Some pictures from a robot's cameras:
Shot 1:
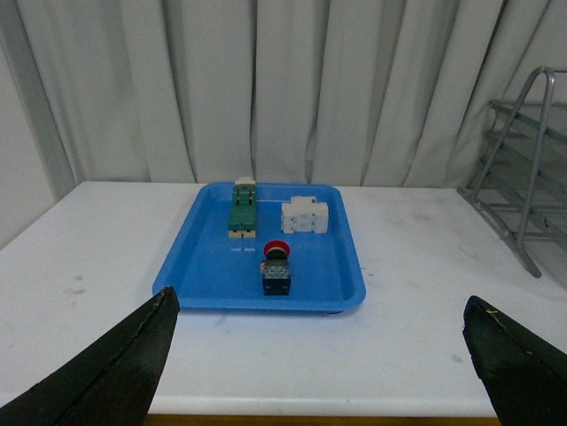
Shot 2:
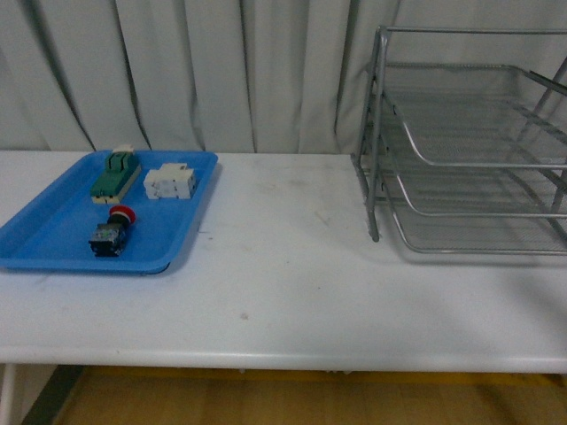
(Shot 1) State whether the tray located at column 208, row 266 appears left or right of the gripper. Left.
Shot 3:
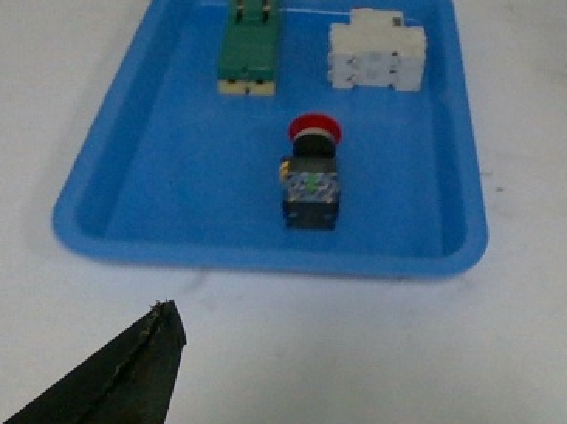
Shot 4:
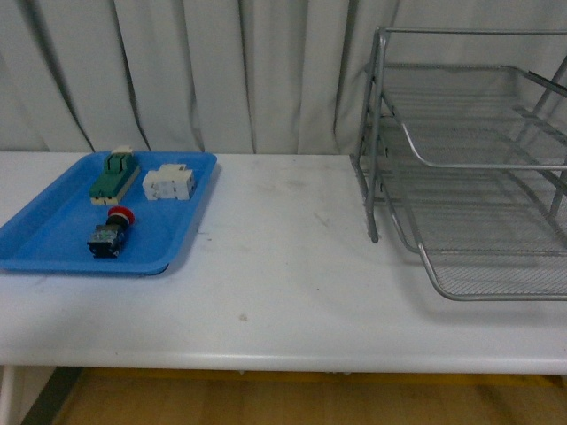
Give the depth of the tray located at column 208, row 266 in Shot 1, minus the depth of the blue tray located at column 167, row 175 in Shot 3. 8.5 cm.
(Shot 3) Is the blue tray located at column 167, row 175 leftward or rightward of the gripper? Left.
